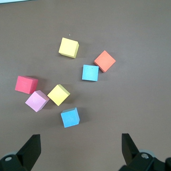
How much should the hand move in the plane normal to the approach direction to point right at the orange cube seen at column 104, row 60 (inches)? Right by 2.8 in, up by 4.5 in
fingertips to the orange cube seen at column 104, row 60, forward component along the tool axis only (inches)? About 15.4 in
